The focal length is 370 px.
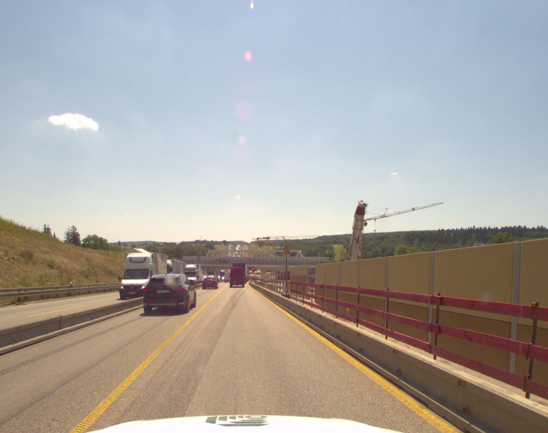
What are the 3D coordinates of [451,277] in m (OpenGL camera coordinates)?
(6.98, -2.50, -15.79)

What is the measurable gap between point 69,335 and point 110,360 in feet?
12.6

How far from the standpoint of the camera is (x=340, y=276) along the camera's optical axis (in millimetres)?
31823

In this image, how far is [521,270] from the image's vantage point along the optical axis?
12223 millimetres

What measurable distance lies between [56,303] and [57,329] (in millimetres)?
14514

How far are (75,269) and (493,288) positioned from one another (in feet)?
140

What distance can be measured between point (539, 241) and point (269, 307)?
402 inches

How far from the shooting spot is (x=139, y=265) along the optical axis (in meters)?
25.7

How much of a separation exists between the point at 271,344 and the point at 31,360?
4.69 m

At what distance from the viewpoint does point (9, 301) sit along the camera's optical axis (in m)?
19.8

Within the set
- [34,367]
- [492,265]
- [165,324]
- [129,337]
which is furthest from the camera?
[492,265]

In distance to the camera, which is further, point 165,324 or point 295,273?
point 295,273

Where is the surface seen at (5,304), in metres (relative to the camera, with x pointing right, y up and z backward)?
(-15.31, -4.84, -19.21)

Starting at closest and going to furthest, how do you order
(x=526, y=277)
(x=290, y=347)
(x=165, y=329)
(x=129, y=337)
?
(x=290, y=347)
(x=129, y=337)
(x=165, y=329)
(x=526, y=277)

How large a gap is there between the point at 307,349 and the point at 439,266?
36.6 ft

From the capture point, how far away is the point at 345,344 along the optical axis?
7401 mm

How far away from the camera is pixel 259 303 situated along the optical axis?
19713mm

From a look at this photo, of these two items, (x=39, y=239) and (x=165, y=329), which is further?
(x=39, y=239)

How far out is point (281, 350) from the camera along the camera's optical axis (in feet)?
23.8

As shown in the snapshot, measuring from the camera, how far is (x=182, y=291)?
1393 cm

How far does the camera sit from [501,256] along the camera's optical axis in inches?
516

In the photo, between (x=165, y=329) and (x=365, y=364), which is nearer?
(x=365, y=364)

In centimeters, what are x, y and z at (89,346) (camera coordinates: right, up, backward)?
(-406, -276, -747)
